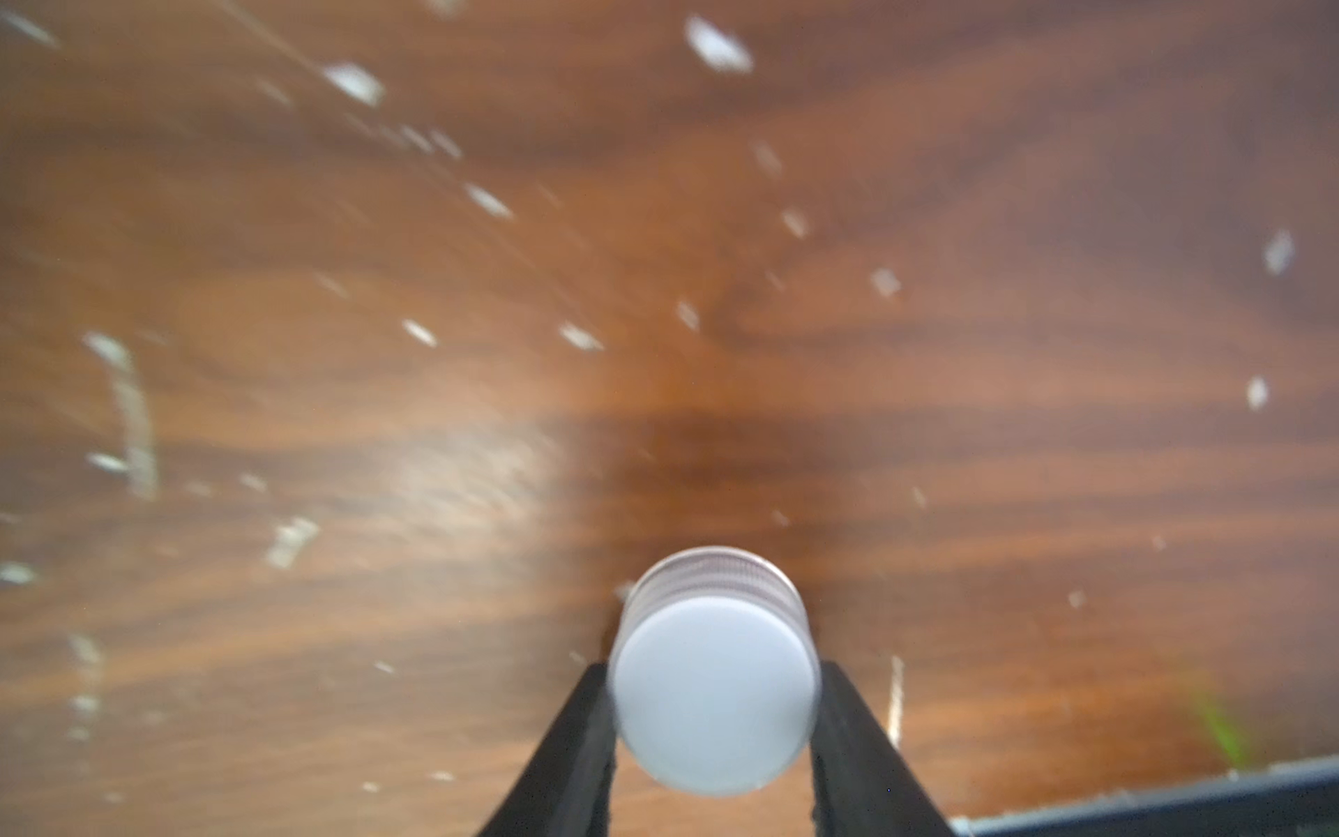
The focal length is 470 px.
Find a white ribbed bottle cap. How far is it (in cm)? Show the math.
Position in the image: (713, 660)
Endpoints: (612, 694), (814, 648)
Span in pixels = √((814 - 612)² + (694 - 648)²) = 207 px
True span ≈ 3.6 cm
Depth = focal length · true span / span in pixels = 470 · 3.6 / 207 = 8.2 cm
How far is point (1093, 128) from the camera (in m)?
0.08
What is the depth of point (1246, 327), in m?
0.09
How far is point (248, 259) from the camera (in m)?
0.07
